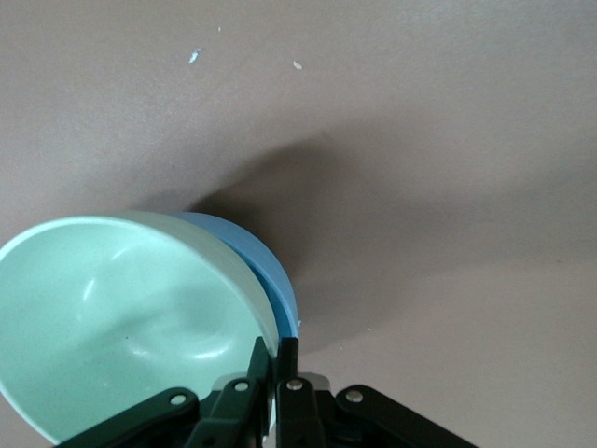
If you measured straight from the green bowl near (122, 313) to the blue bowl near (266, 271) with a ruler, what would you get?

Approximately 86 millimetres.

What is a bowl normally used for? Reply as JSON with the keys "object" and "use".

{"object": "bowl", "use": "holding food or liquids"}

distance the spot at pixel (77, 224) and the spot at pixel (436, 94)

Best guess: 174 millimetres.

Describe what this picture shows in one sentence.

A black gripper is at the rims of a pale green bowl and a blue bowl, which sit together over a plain greyish-beige surface.

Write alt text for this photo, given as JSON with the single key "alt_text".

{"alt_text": "Black gripper fingers at the edge of a mint green bowl with a blue bowl behind it, on a plain beige-grey surface"}

